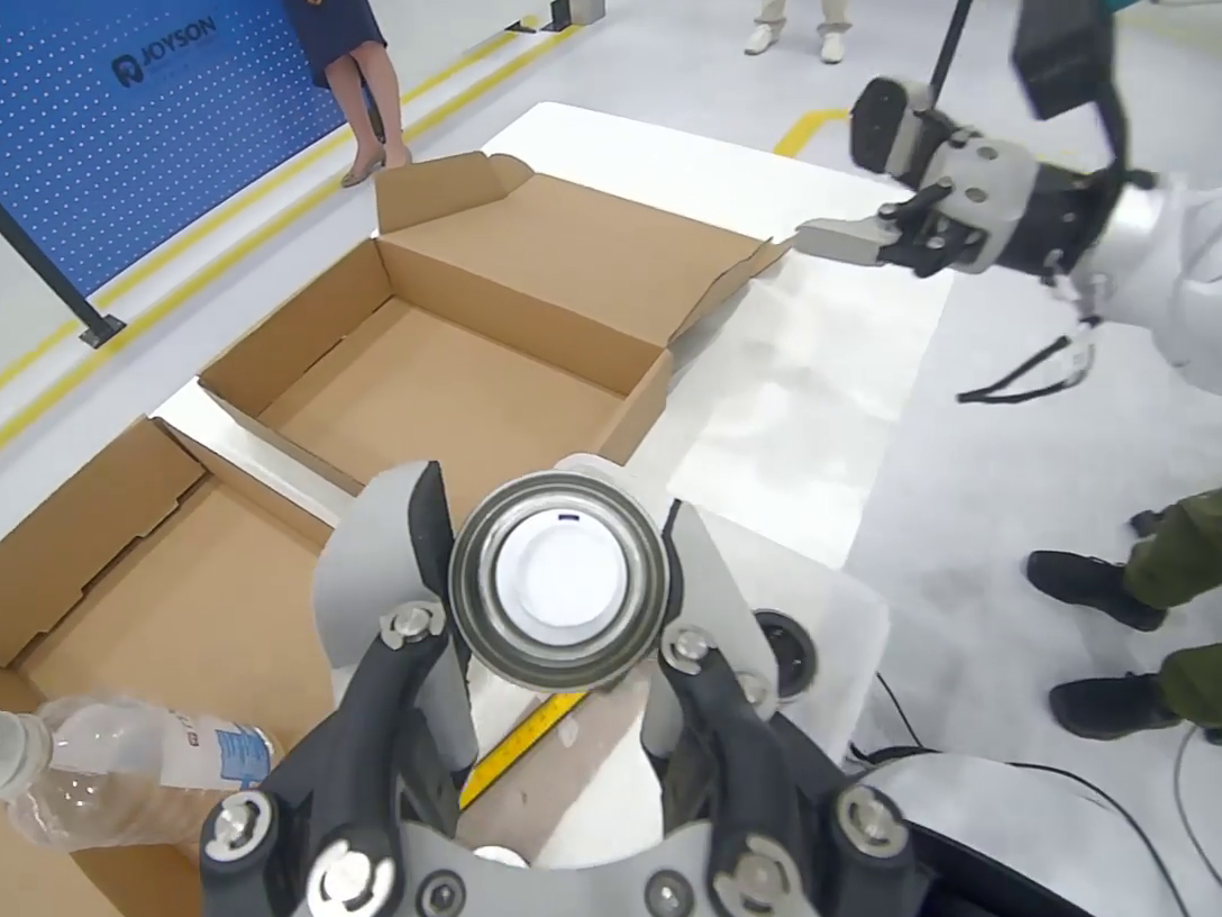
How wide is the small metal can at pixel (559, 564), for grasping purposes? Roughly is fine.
5 cm
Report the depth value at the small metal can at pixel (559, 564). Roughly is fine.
11 cm
